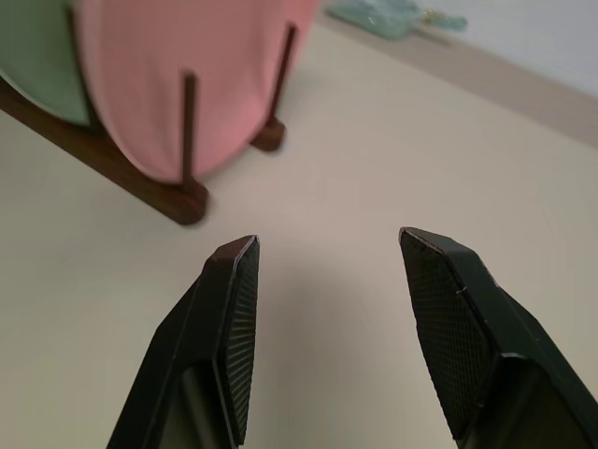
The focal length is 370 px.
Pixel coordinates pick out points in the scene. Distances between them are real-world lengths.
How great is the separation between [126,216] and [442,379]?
0.214 meters

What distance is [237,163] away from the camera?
28.6cm

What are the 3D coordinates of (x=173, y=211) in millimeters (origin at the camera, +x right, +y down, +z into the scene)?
(-75, -8, 227)

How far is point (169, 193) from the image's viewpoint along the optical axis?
0.741 ft

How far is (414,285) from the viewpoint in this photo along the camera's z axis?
0.093 m

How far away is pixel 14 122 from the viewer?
26.5 centimetres

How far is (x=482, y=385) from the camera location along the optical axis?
2.38 inches

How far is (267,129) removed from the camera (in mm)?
289

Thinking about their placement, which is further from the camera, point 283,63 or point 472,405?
point 283,63

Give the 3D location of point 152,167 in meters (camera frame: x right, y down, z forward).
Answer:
(-0.076, -0.030, 0.198)

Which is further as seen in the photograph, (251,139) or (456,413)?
(251,139)

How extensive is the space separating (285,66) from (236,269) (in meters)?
0.224

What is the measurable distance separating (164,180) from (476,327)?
0.624 ft

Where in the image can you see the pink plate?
(145, 75)

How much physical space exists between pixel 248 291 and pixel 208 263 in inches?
0.42

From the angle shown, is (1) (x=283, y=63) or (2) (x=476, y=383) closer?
(2) (x=476, y=383)

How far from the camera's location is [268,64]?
0.262 metres

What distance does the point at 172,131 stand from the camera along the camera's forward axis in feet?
0.665
